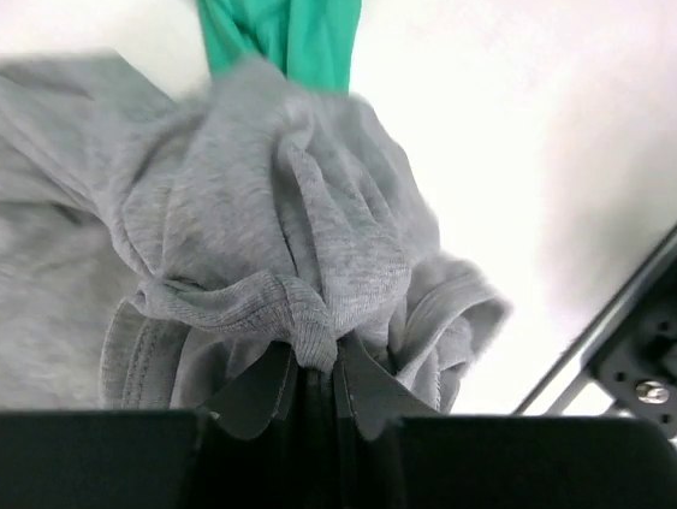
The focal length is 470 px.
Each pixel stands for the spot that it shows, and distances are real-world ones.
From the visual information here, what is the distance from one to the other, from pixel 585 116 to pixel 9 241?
325 millimetres

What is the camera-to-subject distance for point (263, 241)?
122 mm

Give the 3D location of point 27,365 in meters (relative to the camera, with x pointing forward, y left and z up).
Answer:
(0.240, 0.165, -0.058)

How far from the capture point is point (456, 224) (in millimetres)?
277

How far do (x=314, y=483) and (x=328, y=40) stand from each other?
22.2cm

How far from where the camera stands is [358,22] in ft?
0.858

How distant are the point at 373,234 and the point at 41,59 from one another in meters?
0.207

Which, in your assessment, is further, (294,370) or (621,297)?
(621,297)

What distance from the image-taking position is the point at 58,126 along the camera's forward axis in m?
0.221

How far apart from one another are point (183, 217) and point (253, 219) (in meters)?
0.022

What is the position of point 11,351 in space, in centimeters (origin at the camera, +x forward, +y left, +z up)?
(23.6, 17.0, -5.1)

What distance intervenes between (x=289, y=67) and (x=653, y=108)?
0.220 meters

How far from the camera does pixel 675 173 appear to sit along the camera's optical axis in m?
0.292

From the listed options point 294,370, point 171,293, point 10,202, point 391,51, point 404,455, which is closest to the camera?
point 404,455

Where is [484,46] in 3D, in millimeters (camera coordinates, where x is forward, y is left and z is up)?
(278, -84, 120)

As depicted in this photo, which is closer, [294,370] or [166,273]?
[294,370]

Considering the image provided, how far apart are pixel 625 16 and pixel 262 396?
321 mm

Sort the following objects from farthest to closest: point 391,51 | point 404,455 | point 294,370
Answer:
point 391,51, point 294,370, point 404,455

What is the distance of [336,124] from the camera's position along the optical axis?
7.96 inches

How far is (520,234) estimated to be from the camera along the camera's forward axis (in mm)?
282

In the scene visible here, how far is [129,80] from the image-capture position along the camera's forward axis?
0.243 meters

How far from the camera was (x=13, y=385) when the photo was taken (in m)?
0.239

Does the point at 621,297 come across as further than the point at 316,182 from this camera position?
Yes
